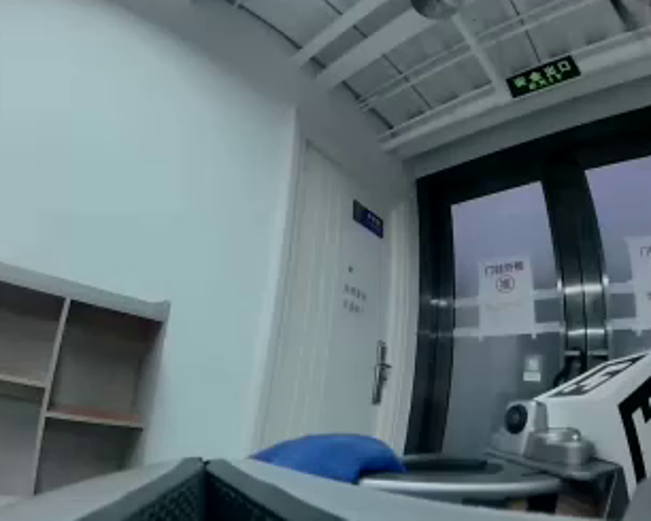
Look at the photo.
The cloth at (326, 456) and pixel (239, 24): which one is nearer to the camera? -> the cloth at (326, 456)
Quick one: depth of pixel (215, 213)? -> 1.10 m
Estimate the distance between the camera and pixel (426, 88). -> 2.05 m
Where along the depth axis is pixel (135, 64), counting from the camera? -> 0.96 m
Out of pixel (335, 409) and pixel (349, 275), which one is the farther away? -> pixel (349, 275)
